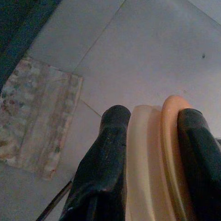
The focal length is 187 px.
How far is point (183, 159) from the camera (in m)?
0.072
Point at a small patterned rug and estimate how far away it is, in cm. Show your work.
Position in the image: (31, 111)
Edge pixels: (13, 166), (49, 65)
Size in pixels = sqrt((49 - 13)^2 + (166 - 65)^2) = 107 px
Real size: about 42.4 cm
Depth = focal length * real size / size in pixels = 187 * 42.4 / 107 = 74.1 cm
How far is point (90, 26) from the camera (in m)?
0.673
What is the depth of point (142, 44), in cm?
65.0
